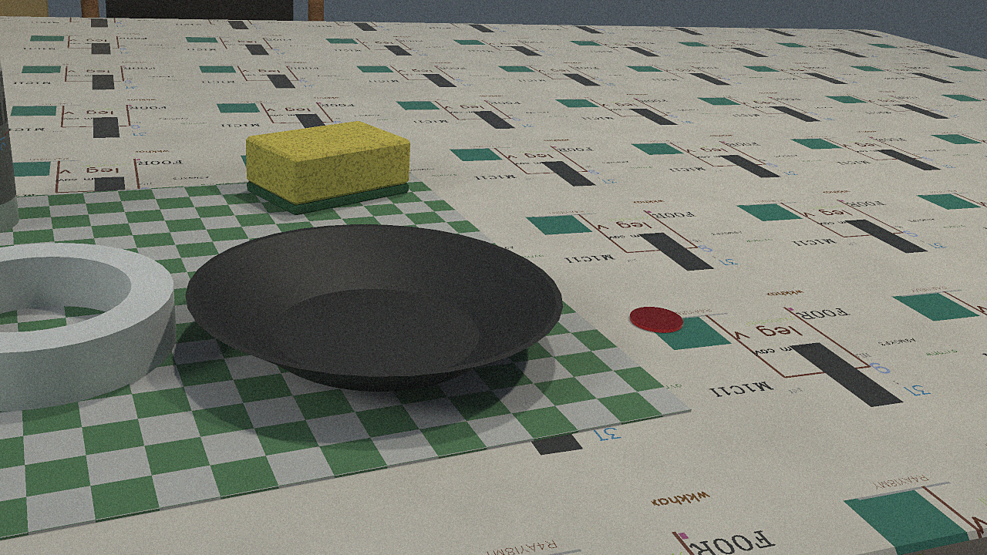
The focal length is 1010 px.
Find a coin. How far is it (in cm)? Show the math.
Location: (656, 319)
Edge pixels: (630, 315), (683, 324)
Apparent span = √((683 − 630)² + (324 − 315)²) = 54 px
Real span ≈ 2.5 cm
Distance from the camera = focal length × real span ÷ apparent span = 1010 × 2.5 ÷ 54 = 46.8 cm
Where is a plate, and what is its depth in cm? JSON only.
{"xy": [374, 304], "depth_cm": 47.0}
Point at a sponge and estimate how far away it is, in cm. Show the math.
Location: (327, 166)
Edge pixels: (248, 179), (409, 156)
Apparent span = √((409 − 248)² + (179 − 156)²) = 163 px
Real span ≈ 9.9 cm
Distance from the camera = focal length × real span ÷ apparent span = 1010 × 9.9 ÷ 163 = 61.3 cm
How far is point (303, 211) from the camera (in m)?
0.588
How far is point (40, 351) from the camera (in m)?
0.365
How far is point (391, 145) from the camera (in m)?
0.617
